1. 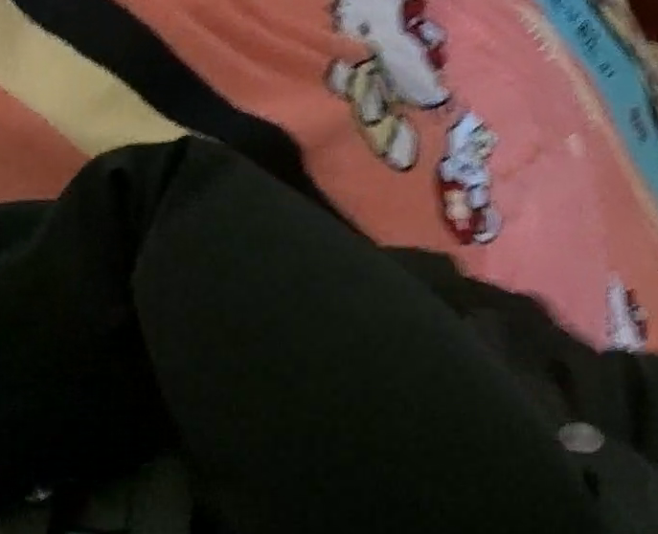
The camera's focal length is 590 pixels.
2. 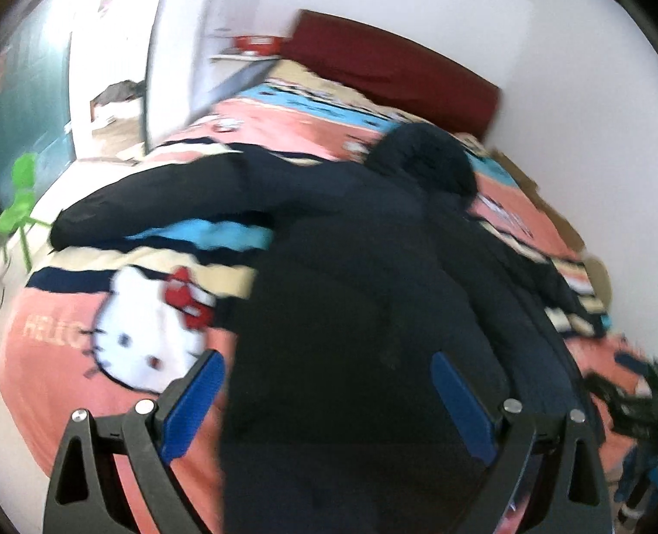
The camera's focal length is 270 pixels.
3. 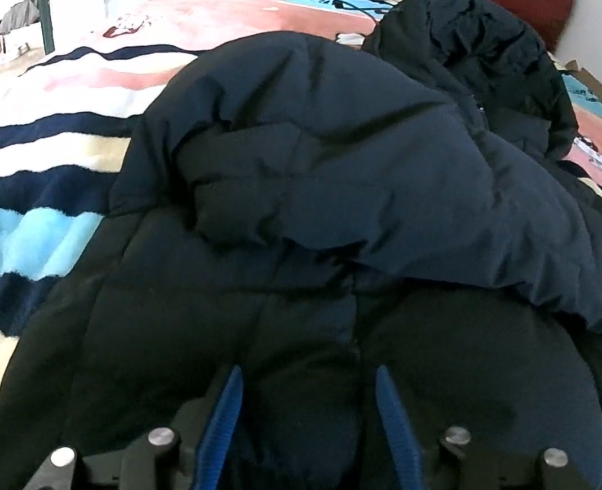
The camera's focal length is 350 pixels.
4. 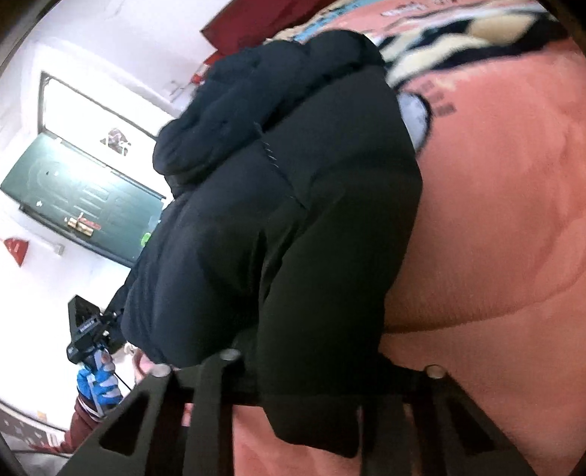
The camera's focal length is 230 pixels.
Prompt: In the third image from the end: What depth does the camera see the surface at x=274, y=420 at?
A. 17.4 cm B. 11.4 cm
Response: A

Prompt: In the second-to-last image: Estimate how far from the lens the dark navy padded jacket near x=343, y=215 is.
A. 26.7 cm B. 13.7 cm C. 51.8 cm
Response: B

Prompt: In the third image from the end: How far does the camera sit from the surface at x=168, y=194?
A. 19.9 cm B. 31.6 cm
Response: B

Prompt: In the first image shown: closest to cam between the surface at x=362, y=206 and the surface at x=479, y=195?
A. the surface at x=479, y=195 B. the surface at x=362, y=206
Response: B

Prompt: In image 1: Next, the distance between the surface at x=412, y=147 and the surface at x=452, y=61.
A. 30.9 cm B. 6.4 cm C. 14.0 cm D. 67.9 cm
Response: C

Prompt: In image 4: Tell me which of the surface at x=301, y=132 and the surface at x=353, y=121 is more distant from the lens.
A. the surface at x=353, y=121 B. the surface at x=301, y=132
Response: B

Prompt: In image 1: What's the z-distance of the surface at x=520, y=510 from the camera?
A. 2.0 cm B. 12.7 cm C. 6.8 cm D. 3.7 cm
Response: C

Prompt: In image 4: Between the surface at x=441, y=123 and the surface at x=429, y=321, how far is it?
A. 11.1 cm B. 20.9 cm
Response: A

